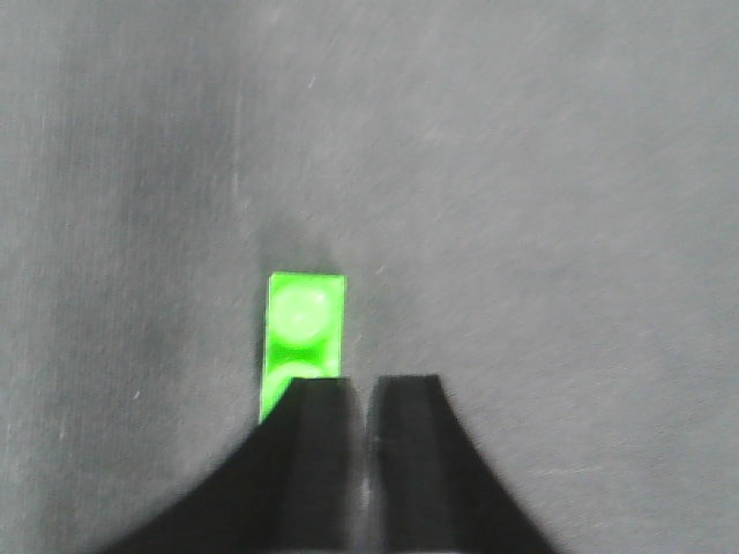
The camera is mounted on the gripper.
Q: Which of the spot at (162, 533) and the spot at (29, 69) is at the front, depth-wise?
A: The spot at (162, 533).
Q: Estimate how far from the lens the spot at (450, 155) is. (Unit: cm)
A: 27.8 centimeters.
Q: Can you tell how far the spot at (366, 140) is from the camera in cm?
A: 27.8 centimeters.
Q: Say whether the spot at (691, 533) is located less than 10 centimeters from the camera that shot this.
A: No.
Q: what depth is the spot at (203, 157) at
(Unit: cm)
A: 27.7 centimeters.
